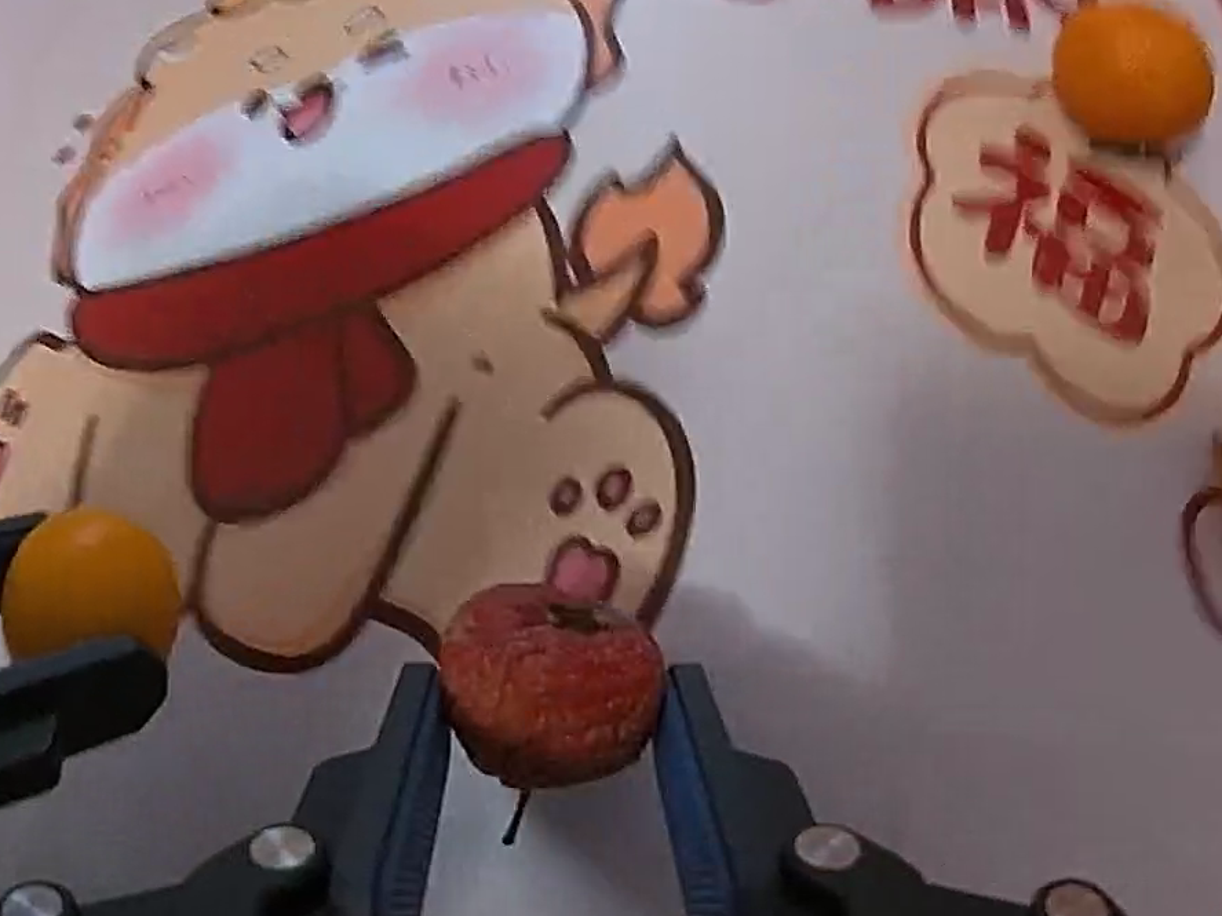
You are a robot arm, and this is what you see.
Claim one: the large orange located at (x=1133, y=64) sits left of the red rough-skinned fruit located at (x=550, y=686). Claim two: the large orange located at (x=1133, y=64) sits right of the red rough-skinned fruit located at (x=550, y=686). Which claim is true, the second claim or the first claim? the second claim
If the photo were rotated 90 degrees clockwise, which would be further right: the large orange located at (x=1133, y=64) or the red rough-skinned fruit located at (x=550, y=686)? the large orange
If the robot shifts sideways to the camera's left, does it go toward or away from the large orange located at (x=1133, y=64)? away from
